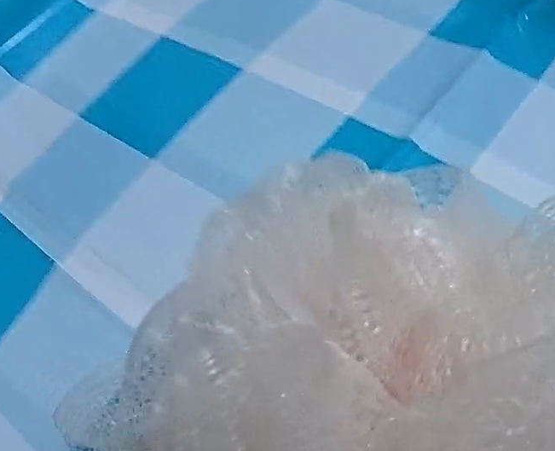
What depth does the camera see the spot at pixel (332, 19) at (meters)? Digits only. 0.282
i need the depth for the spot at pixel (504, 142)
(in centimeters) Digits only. 22.6
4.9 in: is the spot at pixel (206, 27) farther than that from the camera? yep
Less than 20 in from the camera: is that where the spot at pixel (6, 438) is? yep
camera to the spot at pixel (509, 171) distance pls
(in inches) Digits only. 8.6
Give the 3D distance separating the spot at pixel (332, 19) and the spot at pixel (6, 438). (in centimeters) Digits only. 22.1
